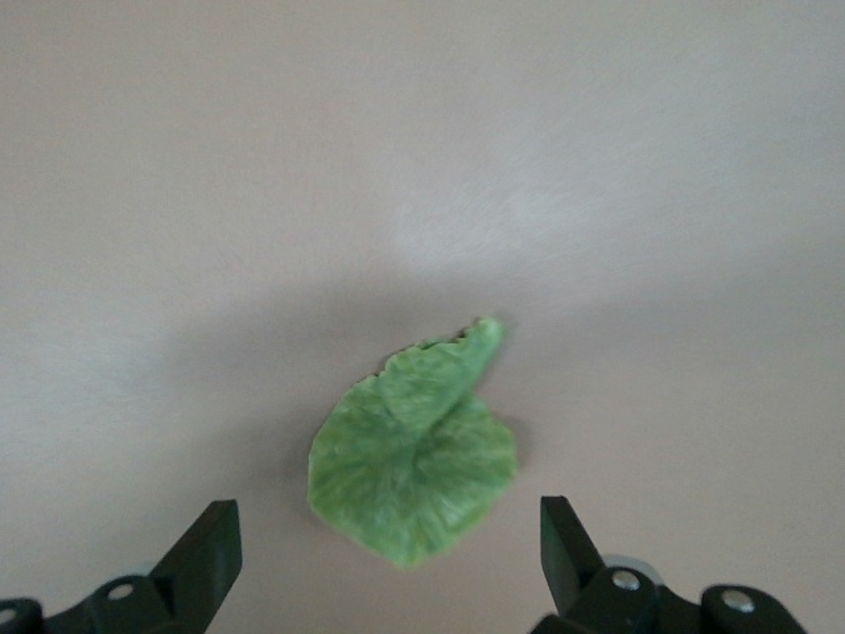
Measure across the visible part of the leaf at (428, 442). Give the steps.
Physical size ≈ 10.4 cm
Edge pixels: (370, 375), (488, 510)
Size in pixels = √((488 - 370)² + (510 - 375)²) = 179 px
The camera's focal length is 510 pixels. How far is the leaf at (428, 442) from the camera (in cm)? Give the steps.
Depth = focal length · physical size / size in pixels = 510 · 10.4 / 179 = 29.6 cm
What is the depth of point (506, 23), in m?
0.274
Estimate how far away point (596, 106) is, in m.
0.277
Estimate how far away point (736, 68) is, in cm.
27.3
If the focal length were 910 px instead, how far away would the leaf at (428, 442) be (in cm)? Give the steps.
Depth = focal length · physical size / size in pixels = 910 · 10.4 / 179 = 52.9 cm
